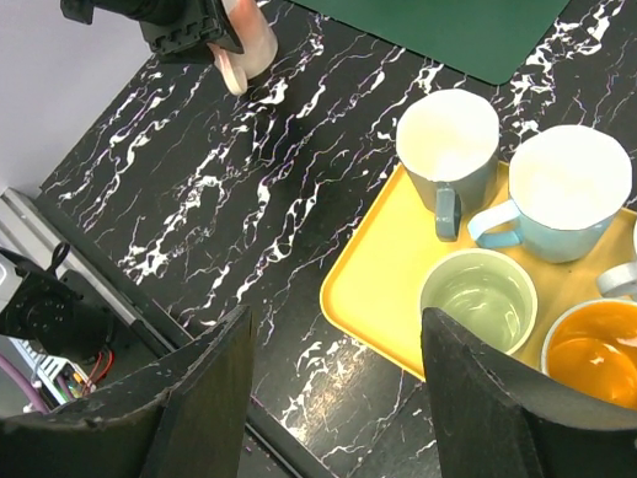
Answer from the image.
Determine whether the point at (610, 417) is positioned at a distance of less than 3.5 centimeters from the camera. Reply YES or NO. NO.
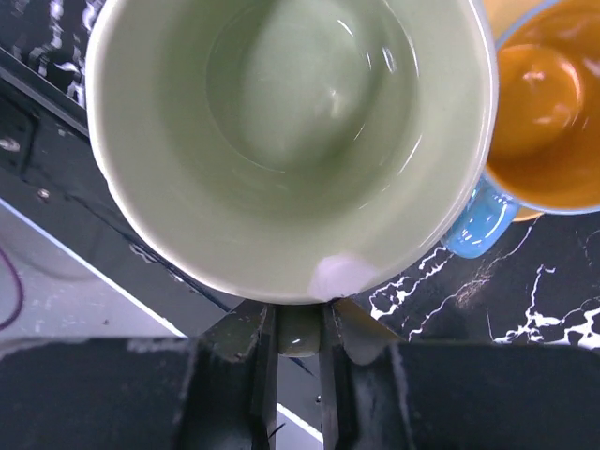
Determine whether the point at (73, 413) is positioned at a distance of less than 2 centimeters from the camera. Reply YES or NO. NO.
